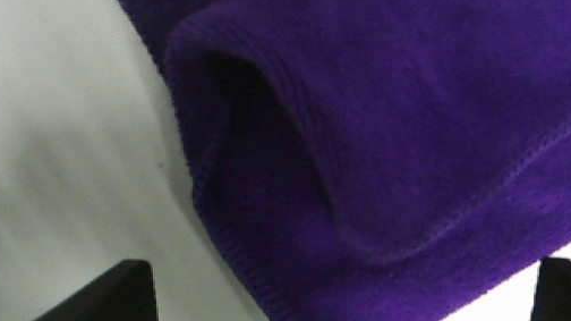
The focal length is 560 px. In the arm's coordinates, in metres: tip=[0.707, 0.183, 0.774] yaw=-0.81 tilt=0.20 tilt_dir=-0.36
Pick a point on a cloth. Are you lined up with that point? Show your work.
Cloth: at (420, 92)
Spot straight below the gripper: (319, 232)
Gap right in the image ≈ 0.028 m
Gap up in the image ≈ 0.038 m
Image right, in the arm's axes = (cos(yaw), sin(yaw)) = (cos(-0.81), sin(-0.81)) = (0.689, -0.724)
Image up, in the arm's axes = (-sin(yaw), cos(yaw)) = (0.724, 0.689)
Move = gap right × image right + gap up × image up = 0.028 × (0.689, -0.724) + 0.038 × (0.724, 0.689) = (0.047, 0.006) m
New position = tip + move = (0.707, 0.183) + (0.047, 0.006) = (0.754, 0.189) m
Length of the move = √(0.047² + 0.006²) = 0.047 m
Lined up (within 0.02 m)? 0.047 ≥ 0.02, so no
